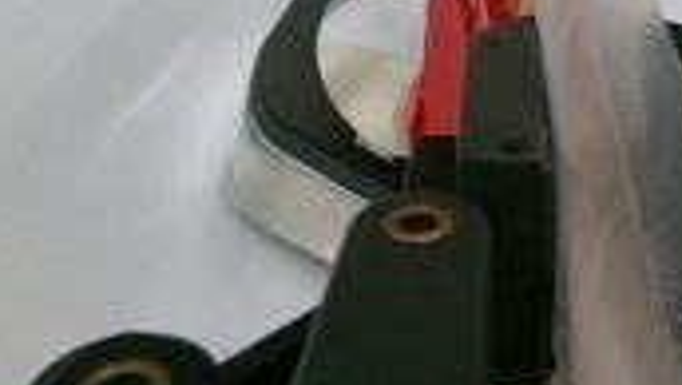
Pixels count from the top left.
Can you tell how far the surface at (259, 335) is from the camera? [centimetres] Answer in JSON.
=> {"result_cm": 27.9}
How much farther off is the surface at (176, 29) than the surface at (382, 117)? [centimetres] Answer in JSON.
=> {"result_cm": 8.0}
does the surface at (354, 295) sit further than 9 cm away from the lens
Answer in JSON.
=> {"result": false}
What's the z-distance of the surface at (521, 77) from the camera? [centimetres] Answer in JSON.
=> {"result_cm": 9.5}
